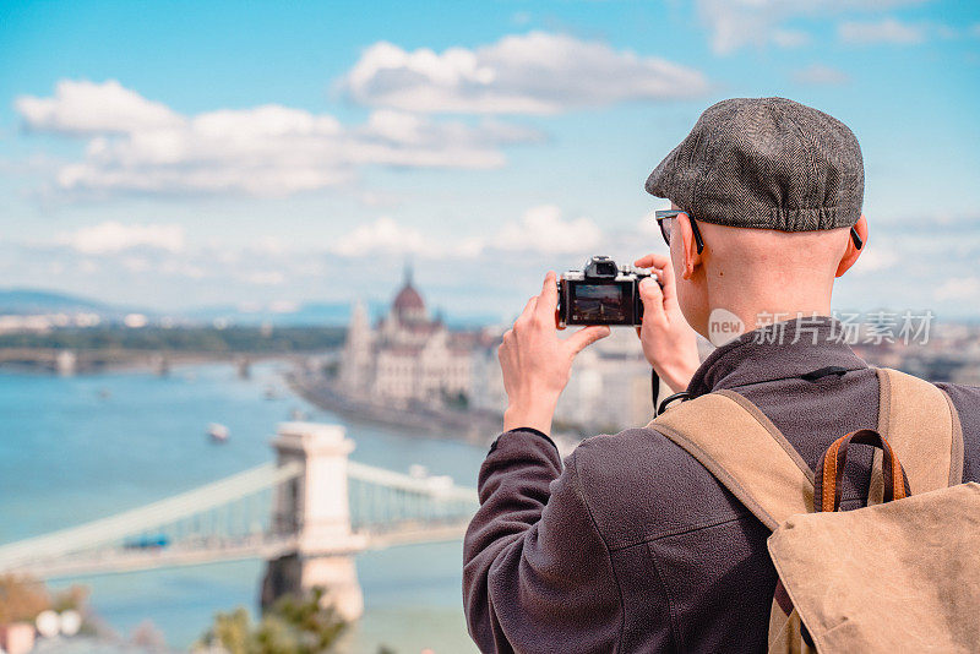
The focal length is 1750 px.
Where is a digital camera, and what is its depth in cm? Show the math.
Location: (600, 294)
Edges: (559, 300), (655, 277)
Size in the image = sqrt((655 - 559)^2 + (300 - 277)^2) = 99 px
Physical size: about 11.4 cm
Depth = focal length * physical size / size in the image = 1750 * 11.4 / 99 = 201.5 cm
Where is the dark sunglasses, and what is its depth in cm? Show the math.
Location: (700, 241)
Edges: (658, 224), (864, 241)
Size in the image = sqrt((864 - 658)^2 + (241 - 224)^2) = 207 px
Physical size: about 22.3 cm
Depth = focal length * physical size / size in the image = 1750 * 22.3 / 207 = 188.5 cm
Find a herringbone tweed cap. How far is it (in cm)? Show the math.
Location: (765, 167)
Edges: (657, 167), (863, 172)
Size in the image = sqrt((863 - 657)^2 + (172 - 167)^2) = 206 px
Physical size: about 21.0 cm
Depth = focal length * physical size / size in the image = 1750 * 21.0 / 206 = 178.4 cm
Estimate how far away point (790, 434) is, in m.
1.694
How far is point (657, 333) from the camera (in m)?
2.027
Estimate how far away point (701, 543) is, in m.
1.672
